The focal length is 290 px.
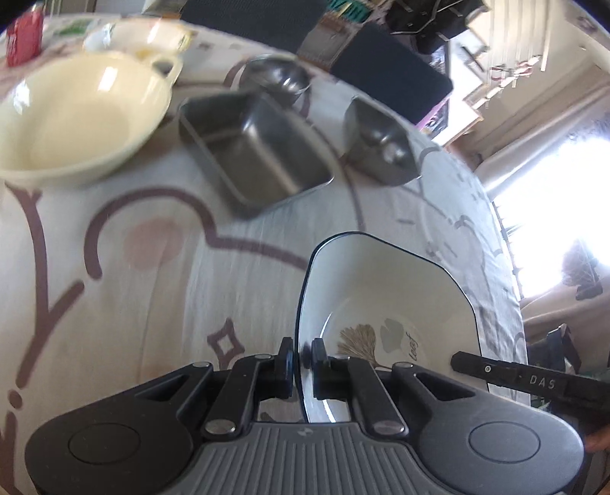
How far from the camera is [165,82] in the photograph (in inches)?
7.42

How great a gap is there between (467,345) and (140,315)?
0.852 feet

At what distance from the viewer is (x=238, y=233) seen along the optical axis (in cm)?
23.7

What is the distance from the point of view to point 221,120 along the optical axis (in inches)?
9.94

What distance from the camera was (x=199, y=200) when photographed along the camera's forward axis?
0.230m

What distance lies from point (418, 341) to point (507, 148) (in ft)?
9.483

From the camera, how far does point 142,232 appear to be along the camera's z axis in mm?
196

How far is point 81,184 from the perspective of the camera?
17.4cm

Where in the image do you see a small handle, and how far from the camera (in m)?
[175, 71], 0.199 m

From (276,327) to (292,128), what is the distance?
19.3 cm

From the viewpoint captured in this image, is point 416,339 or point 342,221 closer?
point 416,339

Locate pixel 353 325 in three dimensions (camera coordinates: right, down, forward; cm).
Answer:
(3.4, 3.3, 19.2)

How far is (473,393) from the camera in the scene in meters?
0.070

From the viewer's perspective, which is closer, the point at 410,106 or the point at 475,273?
the point at 475,273

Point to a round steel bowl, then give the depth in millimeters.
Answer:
[276, 78], 335 millimeters

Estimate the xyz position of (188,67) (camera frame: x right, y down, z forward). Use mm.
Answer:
(-157, -288, 285)

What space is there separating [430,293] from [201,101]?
266 millimetres

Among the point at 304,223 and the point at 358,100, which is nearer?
the point at 304,223

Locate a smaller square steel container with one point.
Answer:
[381, 146]

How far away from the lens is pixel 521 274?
208.1cm
